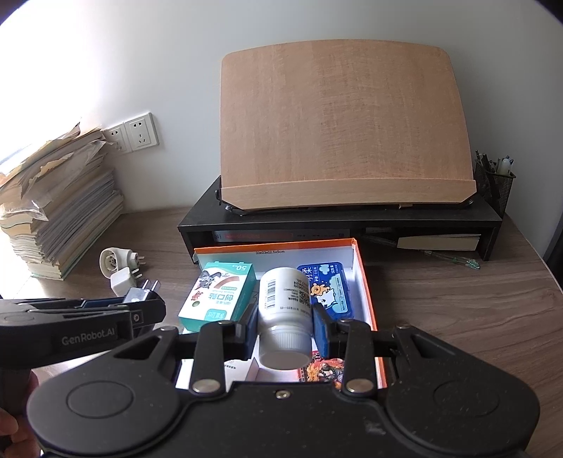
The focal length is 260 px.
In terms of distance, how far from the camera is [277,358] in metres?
0.116

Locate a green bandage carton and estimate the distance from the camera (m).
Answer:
(220,295), 0.311 m

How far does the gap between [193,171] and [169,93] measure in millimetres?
193

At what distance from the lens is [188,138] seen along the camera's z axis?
514 millimetres

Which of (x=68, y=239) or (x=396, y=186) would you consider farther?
(x=68, y=239)

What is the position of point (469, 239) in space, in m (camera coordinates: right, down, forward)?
(0.291, -0.013, 0.334)

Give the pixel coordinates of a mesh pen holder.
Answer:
(492, 183)

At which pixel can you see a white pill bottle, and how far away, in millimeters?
(284, 303), 126 millimeters

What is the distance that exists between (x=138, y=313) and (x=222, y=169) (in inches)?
11.02

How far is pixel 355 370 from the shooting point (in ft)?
0.208

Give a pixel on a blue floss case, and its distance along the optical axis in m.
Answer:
(329, 287), 0.297 m

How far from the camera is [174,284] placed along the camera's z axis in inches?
15.23

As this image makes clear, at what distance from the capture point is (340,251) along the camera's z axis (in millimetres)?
347

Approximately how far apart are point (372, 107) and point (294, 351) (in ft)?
1.158

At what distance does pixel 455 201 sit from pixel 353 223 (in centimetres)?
16.0

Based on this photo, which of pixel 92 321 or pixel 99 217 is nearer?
pixel 92 321

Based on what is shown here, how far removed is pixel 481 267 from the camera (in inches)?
12.49

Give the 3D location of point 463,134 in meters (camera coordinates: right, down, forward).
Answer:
(0.278, -0.174, 0.306)

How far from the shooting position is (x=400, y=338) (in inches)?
3.12

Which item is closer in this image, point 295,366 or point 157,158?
point 295,366

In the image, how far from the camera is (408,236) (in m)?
0.354
